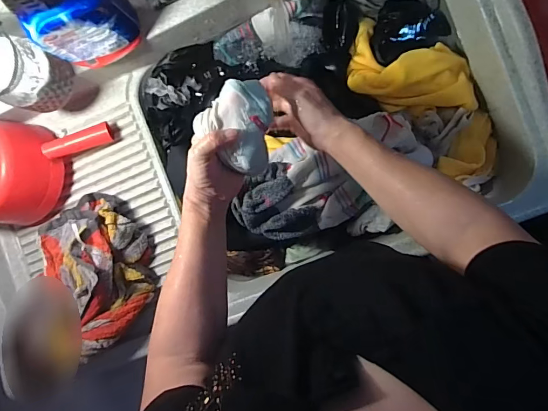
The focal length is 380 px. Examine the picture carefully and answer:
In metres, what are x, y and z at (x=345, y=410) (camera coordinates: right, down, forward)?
(0.044, 0.125, 0.235)

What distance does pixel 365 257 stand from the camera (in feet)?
1.193

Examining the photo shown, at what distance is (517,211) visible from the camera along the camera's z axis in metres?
0.548

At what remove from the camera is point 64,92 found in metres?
0.610

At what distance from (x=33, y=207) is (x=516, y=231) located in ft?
2.290

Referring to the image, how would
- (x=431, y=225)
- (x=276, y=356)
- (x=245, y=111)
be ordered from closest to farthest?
(x=276, y=356) < (x=431, y=225) < (x=245, y=111)

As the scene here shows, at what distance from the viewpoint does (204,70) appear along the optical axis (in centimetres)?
69.0

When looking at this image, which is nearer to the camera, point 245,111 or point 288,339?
point 288,339

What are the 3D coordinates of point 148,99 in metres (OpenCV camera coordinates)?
(-0.227, -0.192, 0.698)

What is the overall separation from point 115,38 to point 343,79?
1.183 feet

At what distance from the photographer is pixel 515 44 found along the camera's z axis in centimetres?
52.5

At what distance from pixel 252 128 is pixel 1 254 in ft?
1.892

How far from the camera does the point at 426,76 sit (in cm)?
60.3

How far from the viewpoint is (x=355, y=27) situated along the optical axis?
2.119ft

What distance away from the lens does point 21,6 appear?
0.461 m

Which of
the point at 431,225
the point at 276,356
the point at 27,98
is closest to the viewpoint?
the point at 276,356

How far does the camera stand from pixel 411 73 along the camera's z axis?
1.978ft

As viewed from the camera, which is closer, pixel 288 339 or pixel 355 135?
pixel 288 339

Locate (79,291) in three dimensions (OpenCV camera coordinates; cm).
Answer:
(-30.3, 13.4, 60.1)

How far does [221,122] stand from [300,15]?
31.4 cm

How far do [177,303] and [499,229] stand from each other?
0.348 metres

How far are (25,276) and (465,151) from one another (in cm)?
82.7

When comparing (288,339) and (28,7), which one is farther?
(28,7)
